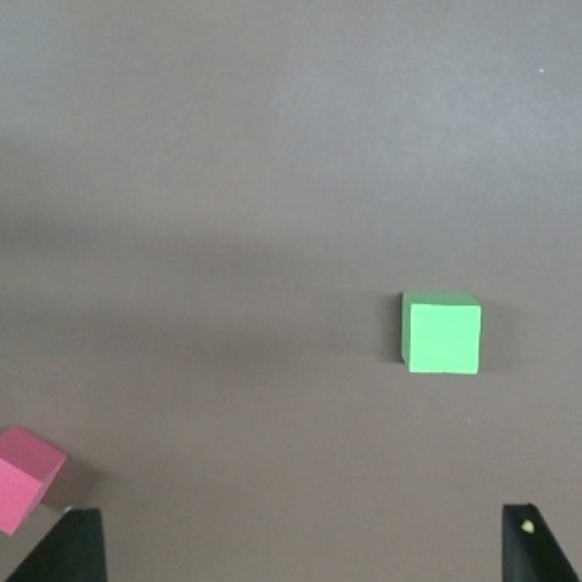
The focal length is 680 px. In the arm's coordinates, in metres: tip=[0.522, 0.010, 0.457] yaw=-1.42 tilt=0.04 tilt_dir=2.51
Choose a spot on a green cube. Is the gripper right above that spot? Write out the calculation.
Green cube: at (441, 322)
Spot straight below the gripper: (348, 260)
Gap right in the image ≈ 0.079 m
Gap up in the image ≈ -0.044 m
Image right, in the arm's axes = (cos(yaw), sin(yaw)) = (cos(-1.42), sin(-1.42)) = (0.150, -0.989)
Image up, in the arm's axes = (-sin(yaw), cos(yaw)) = (0.989, 0.150)
Move = gap right · image right + gap up · image up = 0.079 · (0.150, -0.989) + (-0.044) · (0.989, 0.150) = (-0.032, -0.085) m
Goal = tip + move = (0.522, 0.010) + (-0.032, -0.085) = (0.490, -0.075) m
Length of the move = √((-0.032)² + (-0.085)²) = 0.091 m
Lined up (within 0.02 m)? 0.091 ≥ 0.02, so no
